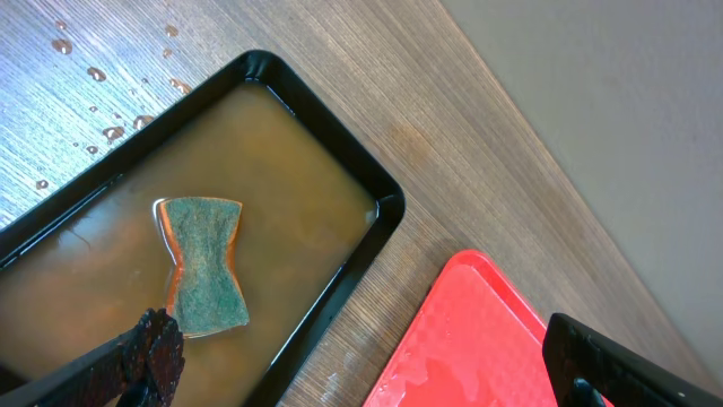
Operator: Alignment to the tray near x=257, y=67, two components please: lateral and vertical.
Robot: 0.086 m to the left, 0.041 m up
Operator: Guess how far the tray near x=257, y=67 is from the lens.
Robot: ~0.301 m
